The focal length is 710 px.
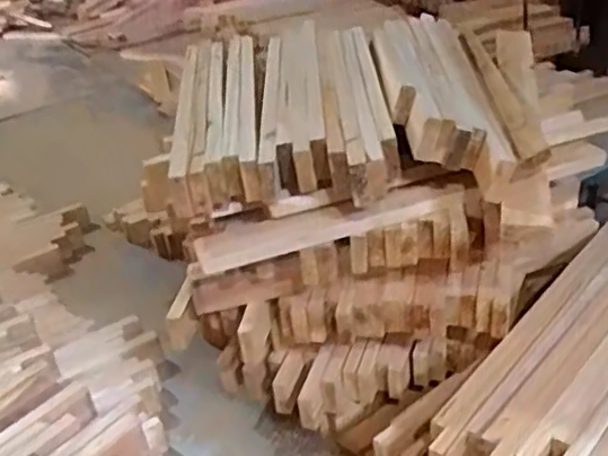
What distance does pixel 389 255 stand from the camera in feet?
2.625

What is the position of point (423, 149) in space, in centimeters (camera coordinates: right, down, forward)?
(12.6, -8.3, 74.0)

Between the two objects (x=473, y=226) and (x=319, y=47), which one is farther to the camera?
(x=319, y=47)

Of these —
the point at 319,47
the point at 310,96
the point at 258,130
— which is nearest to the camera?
the point at 258,130

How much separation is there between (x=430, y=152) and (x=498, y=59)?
33.9cm

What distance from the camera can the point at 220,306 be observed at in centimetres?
85.4

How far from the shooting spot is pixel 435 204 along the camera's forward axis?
0.792m

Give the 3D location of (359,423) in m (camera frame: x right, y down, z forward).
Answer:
(0.073, 0.258, 0.928)

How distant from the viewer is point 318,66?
0.997 metres

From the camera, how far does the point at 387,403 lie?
931mm

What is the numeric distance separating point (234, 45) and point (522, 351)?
2.129 feet

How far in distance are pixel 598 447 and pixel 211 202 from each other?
459 millimetres

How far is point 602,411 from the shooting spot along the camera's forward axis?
69.8cm

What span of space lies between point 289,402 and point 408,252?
10.00 inches

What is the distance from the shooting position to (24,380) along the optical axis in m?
0.858

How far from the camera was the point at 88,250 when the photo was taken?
141.3 centimetres

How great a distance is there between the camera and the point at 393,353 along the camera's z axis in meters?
0.919

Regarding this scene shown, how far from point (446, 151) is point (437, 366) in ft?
1.006

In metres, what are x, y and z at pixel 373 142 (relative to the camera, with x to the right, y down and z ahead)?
(0.074, -0.090, 0.745)

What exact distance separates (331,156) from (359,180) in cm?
4.8

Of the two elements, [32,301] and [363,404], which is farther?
[32,301]

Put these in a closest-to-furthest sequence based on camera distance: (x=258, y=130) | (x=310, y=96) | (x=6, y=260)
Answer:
(x=258, y=130), (x=310, y=96), (x=6, y=260)

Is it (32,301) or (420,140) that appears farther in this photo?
(32,301)
